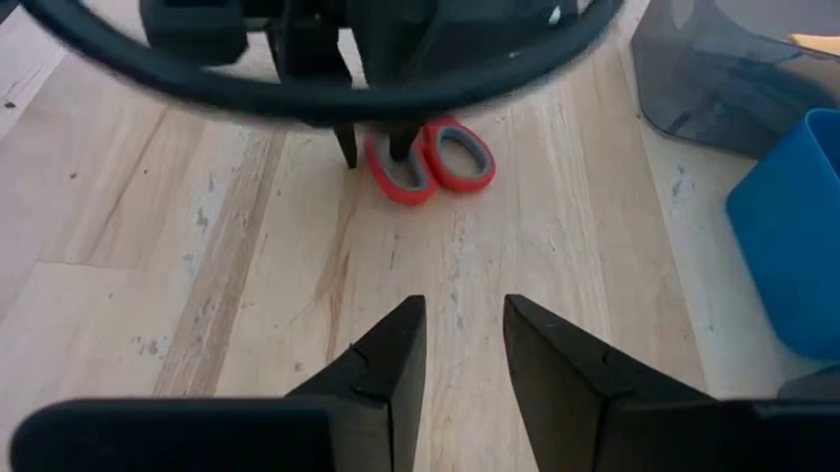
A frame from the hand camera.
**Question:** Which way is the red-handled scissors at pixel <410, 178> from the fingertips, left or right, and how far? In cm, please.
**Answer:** 1.8 to the left

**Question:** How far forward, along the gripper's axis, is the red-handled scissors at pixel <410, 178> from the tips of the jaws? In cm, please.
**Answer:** 14.9

